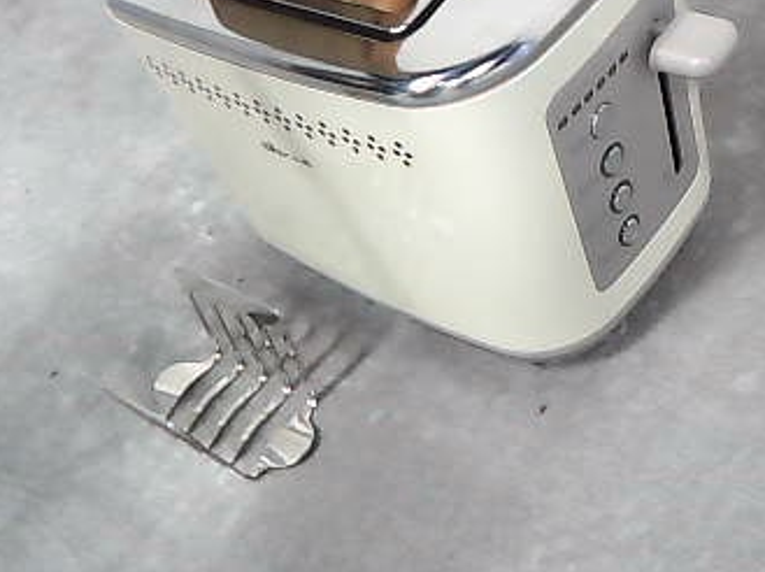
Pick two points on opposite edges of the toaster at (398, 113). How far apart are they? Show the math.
Real size ≈ 23.8 cm
Edges: (180, 113), (698, 113)
Size in the image = 698 - 180 = 518 px
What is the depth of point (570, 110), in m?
0.387
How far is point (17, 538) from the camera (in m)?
0.546
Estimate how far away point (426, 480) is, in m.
0.489
